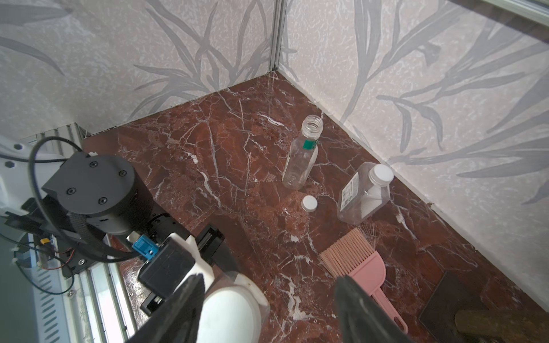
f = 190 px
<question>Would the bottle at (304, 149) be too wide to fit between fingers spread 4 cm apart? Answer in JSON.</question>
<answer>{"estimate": true}</answer>
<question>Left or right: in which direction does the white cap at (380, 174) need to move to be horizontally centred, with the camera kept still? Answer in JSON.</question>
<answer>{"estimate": "left"}</answer>
